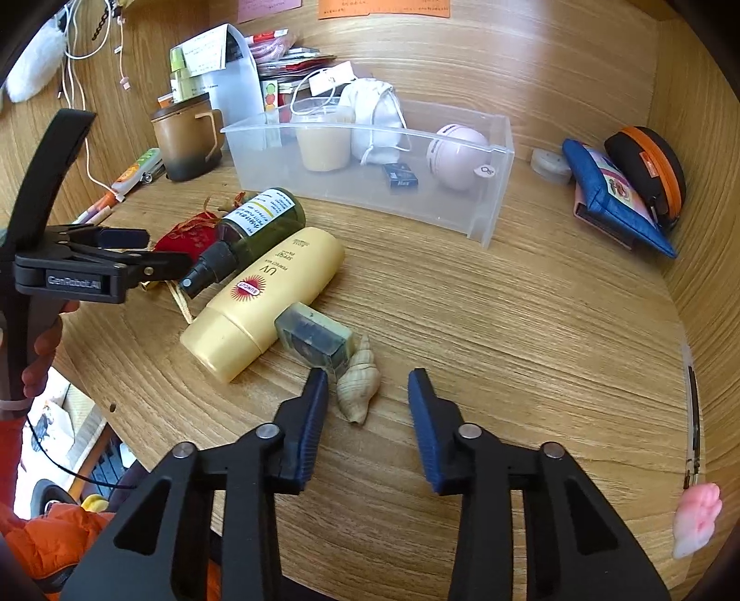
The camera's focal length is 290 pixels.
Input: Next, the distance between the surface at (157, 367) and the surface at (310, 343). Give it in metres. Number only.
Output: 0.101
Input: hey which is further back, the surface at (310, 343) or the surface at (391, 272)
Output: surface at (391, 272)
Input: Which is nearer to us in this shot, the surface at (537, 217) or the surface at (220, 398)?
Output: surface at (220, 398)
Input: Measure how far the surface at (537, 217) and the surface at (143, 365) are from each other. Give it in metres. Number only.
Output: 0.344
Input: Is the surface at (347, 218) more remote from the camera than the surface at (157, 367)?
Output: yes
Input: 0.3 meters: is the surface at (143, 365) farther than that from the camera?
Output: no
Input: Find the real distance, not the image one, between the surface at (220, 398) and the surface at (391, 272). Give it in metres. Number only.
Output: 0.124
